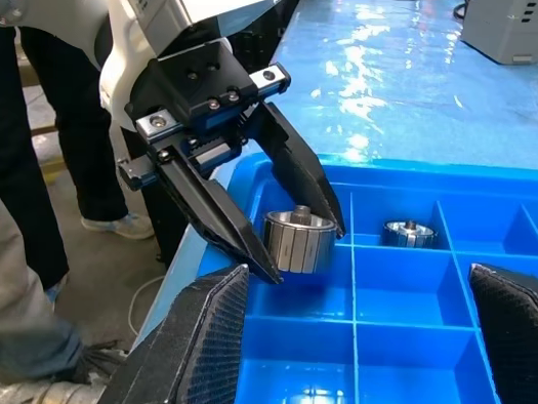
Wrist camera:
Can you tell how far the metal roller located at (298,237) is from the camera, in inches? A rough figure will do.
About 7 in.

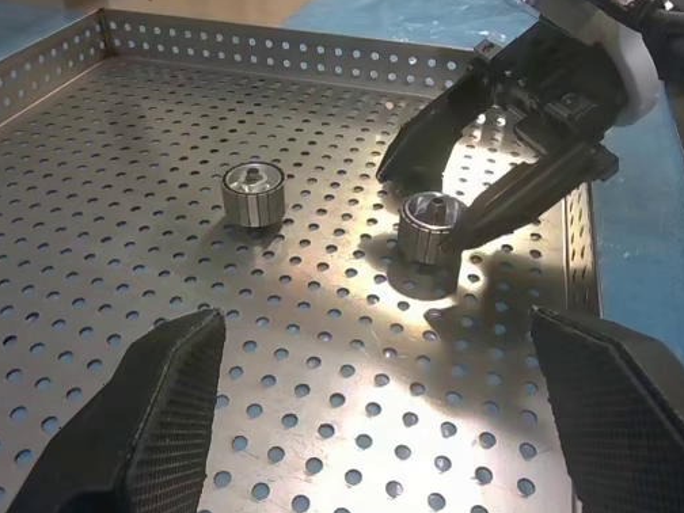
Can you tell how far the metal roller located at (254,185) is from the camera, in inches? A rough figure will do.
About 11 in.

